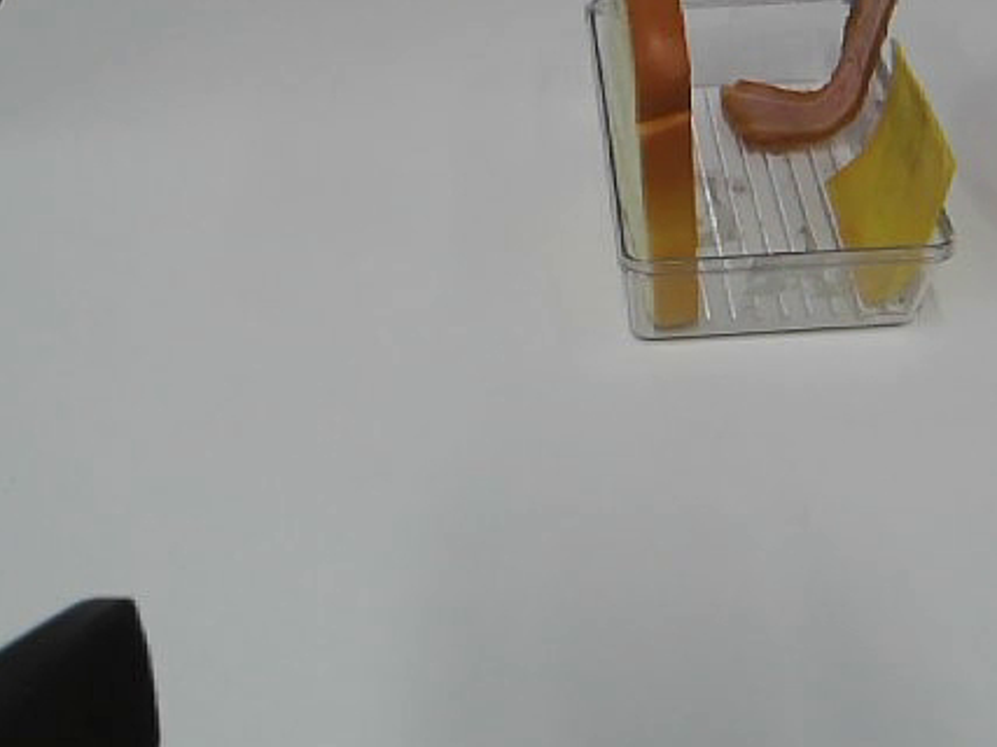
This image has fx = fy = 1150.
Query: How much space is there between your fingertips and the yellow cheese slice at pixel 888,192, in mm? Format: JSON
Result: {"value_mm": 411}
